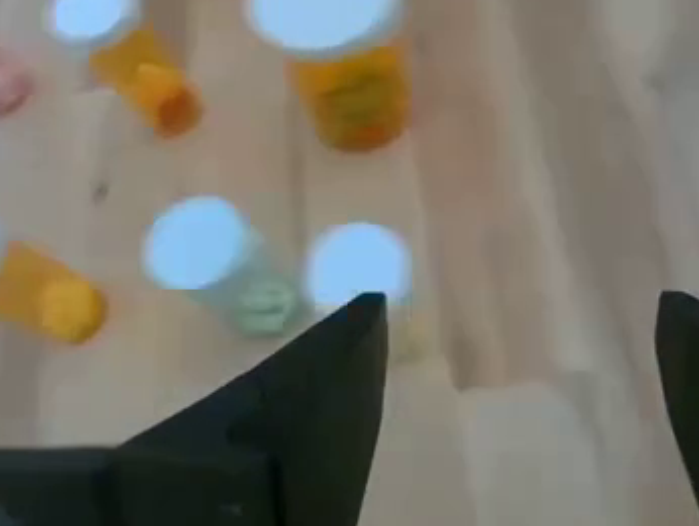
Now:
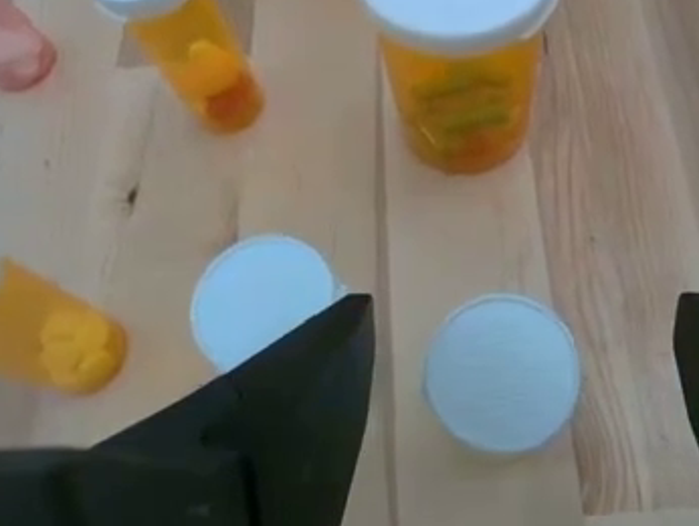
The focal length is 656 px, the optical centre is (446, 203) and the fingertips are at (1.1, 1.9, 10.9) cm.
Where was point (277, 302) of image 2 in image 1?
[224, 259]
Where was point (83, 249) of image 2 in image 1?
[70, 233]
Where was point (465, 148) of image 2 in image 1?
[360, 132]
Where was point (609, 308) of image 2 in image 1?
[473, 242]
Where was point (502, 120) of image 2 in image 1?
[386, 107]
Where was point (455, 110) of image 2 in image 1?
[348, 102]
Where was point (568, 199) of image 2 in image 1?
[443, 163]
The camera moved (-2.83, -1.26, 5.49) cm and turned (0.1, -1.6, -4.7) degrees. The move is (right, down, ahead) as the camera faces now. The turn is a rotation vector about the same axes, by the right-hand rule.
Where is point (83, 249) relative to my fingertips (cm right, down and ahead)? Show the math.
In image 1: (70, 233)
Lens distortion: small
With the camera's turn undone = (70, 233) rotated by (-0.1, 1.6, 4.7) degrees = (93, 204)
Shift in y = 204 - 249 = -45 px
Pixels from centre = 204 - 203 = 1 px
Depth = (focal length × move down - pixels from centre × move ahead) / shift = (656 × (-1.26) - 1 × 5.49) / (-45) = (-826.56 - 5.49) / (-45) = -832.05 / (-45) = 18.5 cm
Right of the camera = (x - centre x) × depth / focal length = (83 - 446) × 18.5 / 656 = -10.2 cm
Down from the camera = (y - centre y) × depth / focal length = (249 - 203) × 18.5 / 656 = 1.3 cm
From the fingertips = (right, down, depth) - fingertips = (-10.2, 1.3, 18.5) - (1.1, 1.9, 10.9) = (-11.3, -0.6, 7.6) cm
Between the fingers? no
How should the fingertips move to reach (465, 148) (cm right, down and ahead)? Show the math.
In image 1: (360, 132)
Lens distortion: small
With the camera's turn undone = (360, 132) rotated by (-0.1, 1.6, 4.7) degrees = (385, 127)
Shift in x = 385 - 465 = -80 px
Pixels from centre = 385 - 446 = -61 px
Depth = (focal length × move right - pixels from centre × move ahead) / shift = (656 × (-2.83) - (-61) × 5.49) / (-80) = (-1856.48 - (-334.89)) / (-80) = -1521.59 / (-80) = 19.0 cm
Right of the camera = (x - centre x) × depth / focal length = (465 - 446) × 19.0 / 656 = 0.6 cm
Down from the camera = (y - centre y) × depth / focal length = (148 - 203) × 19.0 / 656 = -1.6 cm
From the fingertips = (right, down, depth) - fingertips = (0.6, -1.6, 19.0) - (1.1, 1.9, 10.9) = (-0.5, -3.5, 8.1) cm
Between the fingers? no
